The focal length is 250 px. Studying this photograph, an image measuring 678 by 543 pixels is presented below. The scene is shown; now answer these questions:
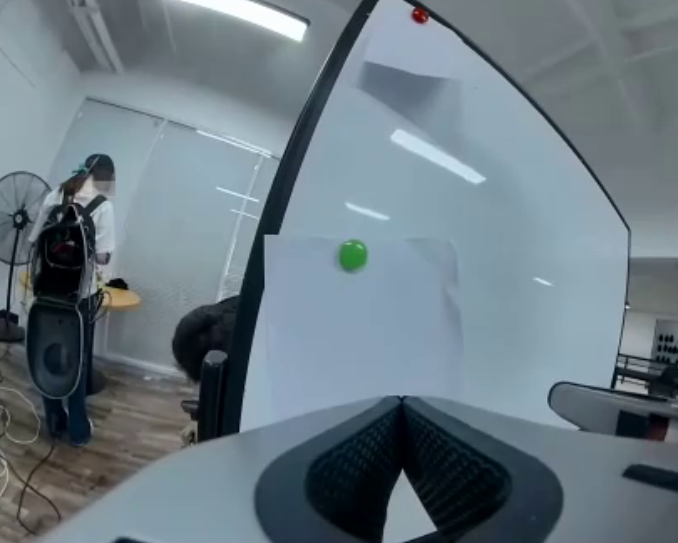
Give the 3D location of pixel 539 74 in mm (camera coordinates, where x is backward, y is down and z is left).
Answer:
(-1597, -2028, -1850)

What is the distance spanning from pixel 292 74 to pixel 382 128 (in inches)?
121.22

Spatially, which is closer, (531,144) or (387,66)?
(387,66)

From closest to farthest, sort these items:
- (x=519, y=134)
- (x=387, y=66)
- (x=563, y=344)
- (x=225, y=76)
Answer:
(x=387, y=66) → (x=519, y=134) → (x=563, y=344) → (x=225, y=76)

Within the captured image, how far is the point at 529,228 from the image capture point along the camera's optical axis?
1.156 ft

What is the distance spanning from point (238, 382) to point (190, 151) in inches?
109.33

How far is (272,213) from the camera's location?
245 mm

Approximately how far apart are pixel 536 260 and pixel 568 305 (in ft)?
0.58

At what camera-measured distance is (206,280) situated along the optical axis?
2.40 m

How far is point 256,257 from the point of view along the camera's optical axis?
0.793ft

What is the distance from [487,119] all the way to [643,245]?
3.95 m

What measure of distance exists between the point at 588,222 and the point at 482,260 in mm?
445

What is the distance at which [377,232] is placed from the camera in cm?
27.5

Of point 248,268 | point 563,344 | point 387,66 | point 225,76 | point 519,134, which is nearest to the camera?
point 248,268

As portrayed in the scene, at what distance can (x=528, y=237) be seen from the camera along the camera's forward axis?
13.82 inches

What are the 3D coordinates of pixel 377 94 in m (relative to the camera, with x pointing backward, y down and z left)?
(-0.273, -0.218, -0.037)

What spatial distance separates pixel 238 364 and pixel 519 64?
10.283ft

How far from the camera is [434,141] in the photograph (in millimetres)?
296

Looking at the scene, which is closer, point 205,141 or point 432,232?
point 432,232

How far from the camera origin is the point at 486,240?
321 millimetres

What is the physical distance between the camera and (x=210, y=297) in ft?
7.91

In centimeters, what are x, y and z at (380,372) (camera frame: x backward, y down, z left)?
(-27.8, 11.7, -4.5)

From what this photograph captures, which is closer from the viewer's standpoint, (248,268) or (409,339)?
(248,268)
